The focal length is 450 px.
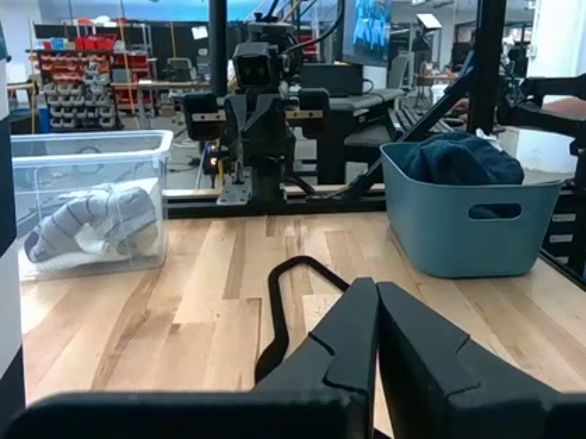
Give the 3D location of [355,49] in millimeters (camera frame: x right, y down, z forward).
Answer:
(172, -459, 1210)

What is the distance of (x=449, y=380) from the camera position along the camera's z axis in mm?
59

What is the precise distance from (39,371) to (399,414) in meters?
0.457

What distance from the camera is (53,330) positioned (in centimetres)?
50.4

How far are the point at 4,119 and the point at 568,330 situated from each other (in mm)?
509

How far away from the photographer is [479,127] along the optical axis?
2.578 feet

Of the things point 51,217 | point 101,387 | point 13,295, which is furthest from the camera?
point 51,217

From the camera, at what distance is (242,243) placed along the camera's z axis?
0.702 m

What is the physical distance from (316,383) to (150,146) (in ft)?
2.196

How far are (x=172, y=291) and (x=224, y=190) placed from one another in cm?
31.0

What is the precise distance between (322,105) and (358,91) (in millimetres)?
749

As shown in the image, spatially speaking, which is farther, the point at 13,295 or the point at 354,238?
the point at 354,238

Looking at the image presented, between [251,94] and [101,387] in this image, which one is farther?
[251,94]

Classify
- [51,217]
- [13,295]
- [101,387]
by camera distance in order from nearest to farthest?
[13,295]
[101,387]
[51,217]

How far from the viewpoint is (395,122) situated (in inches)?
50.00

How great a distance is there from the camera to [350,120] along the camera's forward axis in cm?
123.2

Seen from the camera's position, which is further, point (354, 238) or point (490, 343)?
point (354, 238)

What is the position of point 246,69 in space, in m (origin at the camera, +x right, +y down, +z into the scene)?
(-0.059, -0.197, 0.600)

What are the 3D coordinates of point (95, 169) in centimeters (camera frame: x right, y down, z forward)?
(-24.6, -6.3, 59.3)

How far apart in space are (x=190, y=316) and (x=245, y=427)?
0.499m

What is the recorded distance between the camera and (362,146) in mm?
1196

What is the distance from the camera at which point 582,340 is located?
433mm

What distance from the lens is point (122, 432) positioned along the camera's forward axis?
37 millimetres
